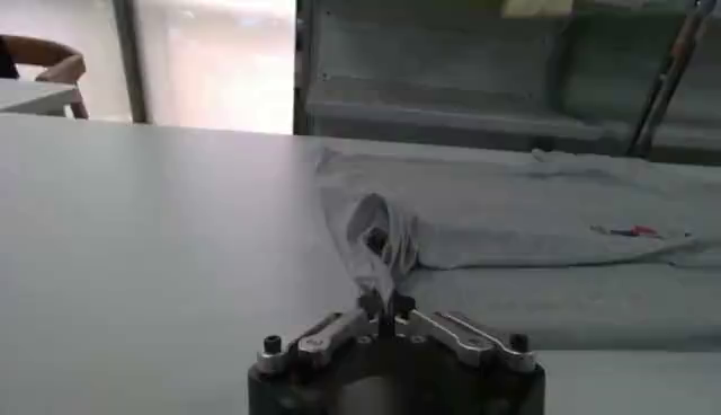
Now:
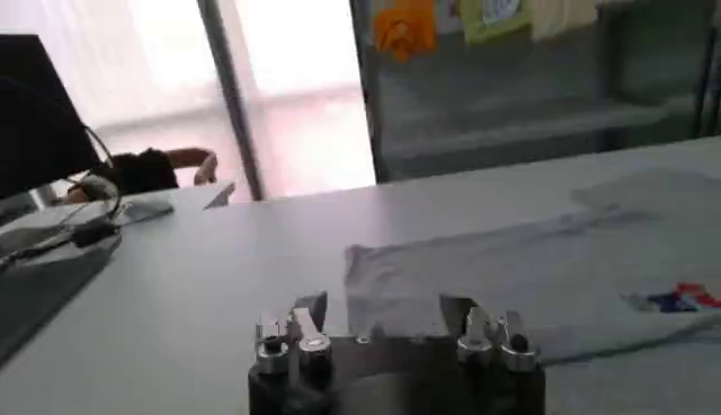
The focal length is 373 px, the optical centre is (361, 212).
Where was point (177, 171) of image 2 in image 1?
[20, 68]
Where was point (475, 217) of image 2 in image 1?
[432, 207]
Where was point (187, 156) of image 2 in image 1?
[35, 49]
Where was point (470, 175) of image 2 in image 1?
[420, 148]
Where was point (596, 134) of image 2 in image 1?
[527, 142]
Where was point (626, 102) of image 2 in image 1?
[566, 115]
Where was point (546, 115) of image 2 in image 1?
[492, 108]
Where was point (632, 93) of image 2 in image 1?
[572, 107]
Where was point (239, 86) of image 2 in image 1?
out of view
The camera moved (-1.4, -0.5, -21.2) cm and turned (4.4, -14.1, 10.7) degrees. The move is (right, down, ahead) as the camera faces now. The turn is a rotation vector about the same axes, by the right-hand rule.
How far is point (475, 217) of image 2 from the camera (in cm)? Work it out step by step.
In image 1: (432, 207)
Lens distortion: small
Corrected for the turn = (432, 207) rotated by (-4.4, 14.1, -10.7) degrees = (534, 213)
Parallax in x = 534 − 475 = 59 px
Pixels from centre = 534 − 361 = 173 px
Depth = (focal length × move right − pixels from centre × move ahead) ÷ parallax = (373 × (-1.4) − 173 × (-21.2)) ÷ 59 = (-522.2 − (-3667.6)) ÷ 59 = 3145.4 ÷ 59 = 53.3 cm
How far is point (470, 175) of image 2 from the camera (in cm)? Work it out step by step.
In image 1: (420, 148)
Lens distortion: small
Corrected for the turn = (420, 148) rotated by (-4.4, 14.1, -10.7) degrees = (507, 155)
Parallax in x = 507 − 470 = 37 px
Pixels from centre = 507 − 361 = 146 px
Depth = (focal length × move right − pixels from centre × move ahead) ÷ parallax = (373 × (-1.4) − 146 × (-21.2)) ÷ 37 = (-522.2 − (-3095.2)) ÷ 37 = 2573 ÷ 37 = 69.5 cm
